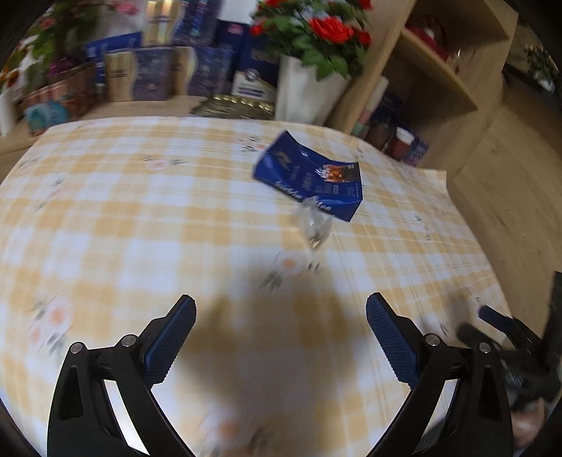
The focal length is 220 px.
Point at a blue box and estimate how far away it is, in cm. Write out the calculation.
Position in the image: (312, 179)
Opposite edges: (263, 153), (363, 198)
Apparent size = √((363 - 263)² + (198 - 153)²) = 110 px
Real size ≈ 14.0 cm
Distance from the camera = focal length · real size / apparent size = 220 · 14.0 / 110 = 28.0 cm
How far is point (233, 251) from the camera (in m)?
0.207
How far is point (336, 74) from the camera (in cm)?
35.9
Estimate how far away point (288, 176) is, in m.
0.270
